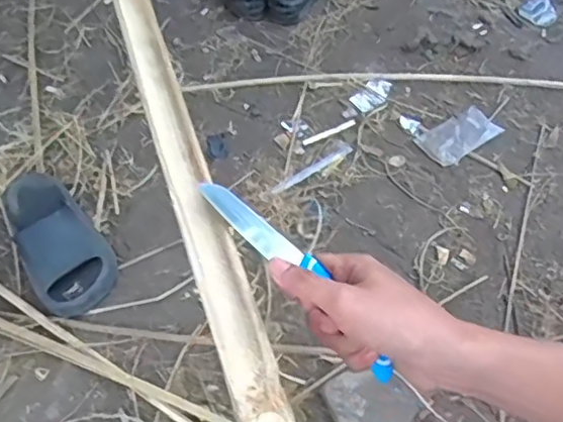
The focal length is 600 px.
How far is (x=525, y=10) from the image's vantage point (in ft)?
4.428

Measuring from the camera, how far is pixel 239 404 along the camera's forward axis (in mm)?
363

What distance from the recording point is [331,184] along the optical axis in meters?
1.080

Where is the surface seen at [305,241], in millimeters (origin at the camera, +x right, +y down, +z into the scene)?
(42, 52, 1016)

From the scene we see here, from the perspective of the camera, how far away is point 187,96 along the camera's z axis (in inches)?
48.59

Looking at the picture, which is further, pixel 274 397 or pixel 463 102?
pixel 463 102

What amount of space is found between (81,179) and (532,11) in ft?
3.448

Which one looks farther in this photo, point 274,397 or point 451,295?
point 451,295

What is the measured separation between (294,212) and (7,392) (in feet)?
1.650

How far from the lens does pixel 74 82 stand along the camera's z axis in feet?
4.081

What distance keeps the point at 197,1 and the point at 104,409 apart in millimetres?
919

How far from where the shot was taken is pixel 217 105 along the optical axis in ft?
3.967

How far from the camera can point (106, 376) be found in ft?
2.910

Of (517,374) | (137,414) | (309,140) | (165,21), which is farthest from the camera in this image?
(165,21)

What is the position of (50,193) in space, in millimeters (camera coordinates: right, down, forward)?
(-391, -31, 1059)

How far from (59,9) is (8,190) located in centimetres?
52.0

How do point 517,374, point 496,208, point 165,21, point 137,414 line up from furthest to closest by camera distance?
point 165,21 → point 496,208 → point 137,414 → point 517,374

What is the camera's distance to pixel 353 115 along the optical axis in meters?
1.182

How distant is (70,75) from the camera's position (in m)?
1.255

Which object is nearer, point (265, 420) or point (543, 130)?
point (265, 420)

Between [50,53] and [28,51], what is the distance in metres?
0.046

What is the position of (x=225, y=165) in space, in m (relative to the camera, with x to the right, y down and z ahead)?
(-0.102, -0.086, 1.127)

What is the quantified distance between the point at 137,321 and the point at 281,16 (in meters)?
0.744
